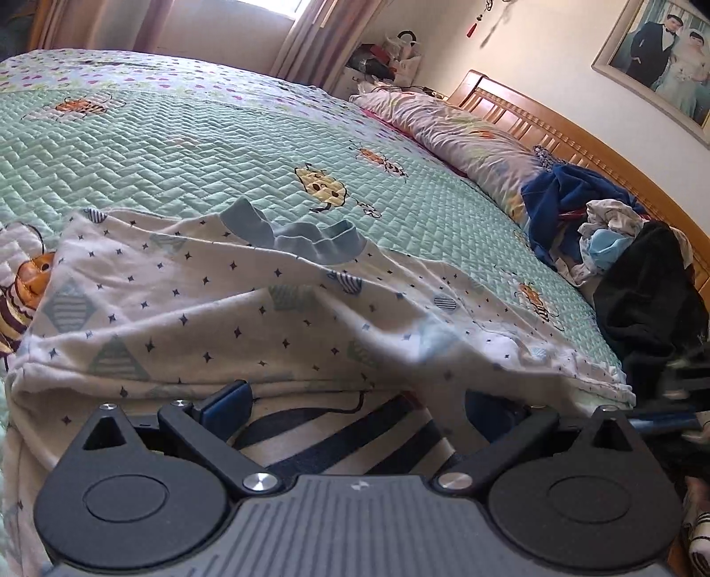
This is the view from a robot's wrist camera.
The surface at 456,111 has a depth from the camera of 47.9 in.
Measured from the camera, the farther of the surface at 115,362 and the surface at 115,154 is the surface at 115,154.
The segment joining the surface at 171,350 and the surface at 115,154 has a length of 10.2 in.
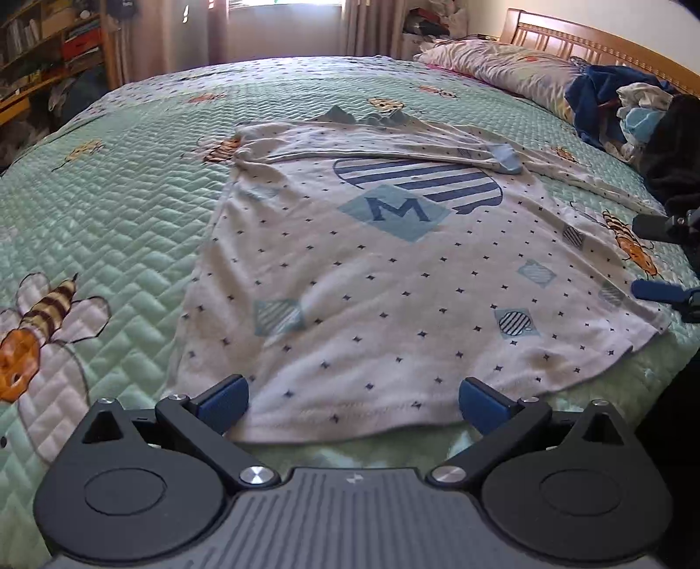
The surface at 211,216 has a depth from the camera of 9.1 in.
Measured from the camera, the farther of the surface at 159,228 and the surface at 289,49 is the surface at 289,49.
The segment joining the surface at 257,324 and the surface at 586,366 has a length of 7.8 in.
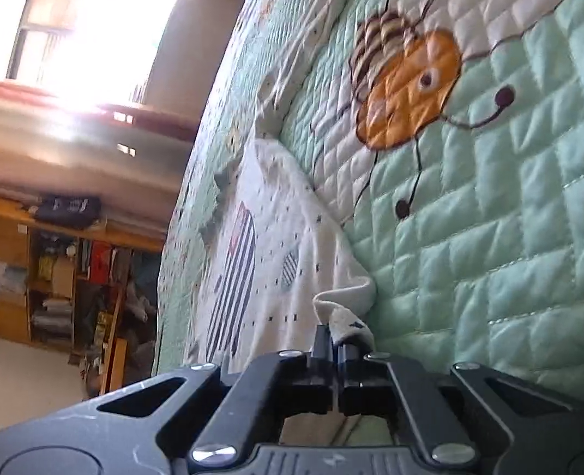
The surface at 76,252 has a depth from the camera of 91.0 in.
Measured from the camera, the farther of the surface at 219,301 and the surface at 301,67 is the surface at 219,301.
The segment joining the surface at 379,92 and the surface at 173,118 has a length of 94.9 in.
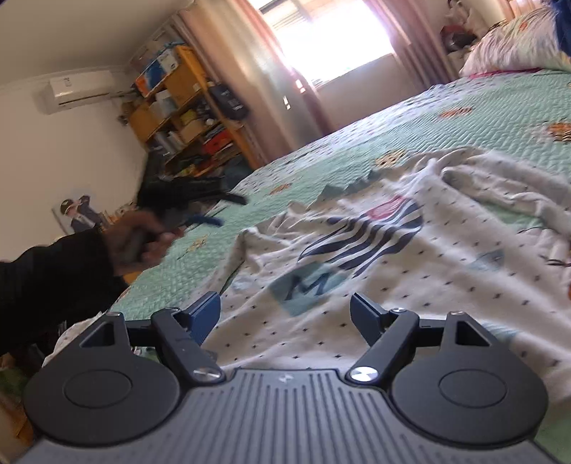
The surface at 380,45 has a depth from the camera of 81.1 in.
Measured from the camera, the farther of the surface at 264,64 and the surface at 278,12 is the surface at 278,12.
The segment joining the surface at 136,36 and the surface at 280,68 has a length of 67.5 in.
